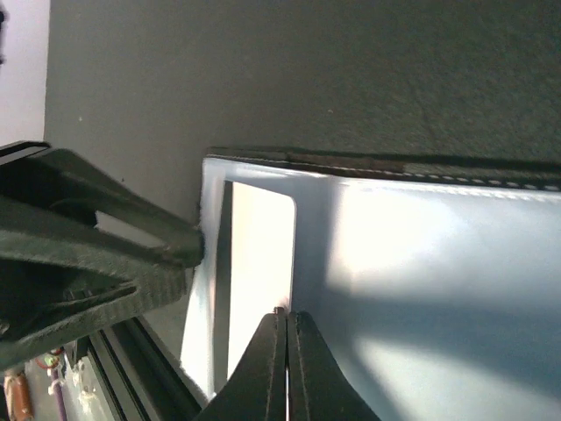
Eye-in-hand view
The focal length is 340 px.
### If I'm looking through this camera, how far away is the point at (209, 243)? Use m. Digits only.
0.150

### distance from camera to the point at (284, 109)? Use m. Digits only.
0.119

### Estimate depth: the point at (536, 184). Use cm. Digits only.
6.6

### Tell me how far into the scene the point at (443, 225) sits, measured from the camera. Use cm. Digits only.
7.8

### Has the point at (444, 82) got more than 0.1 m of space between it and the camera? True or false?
false

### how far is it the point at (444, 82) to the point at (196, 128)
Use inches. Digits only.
4.6

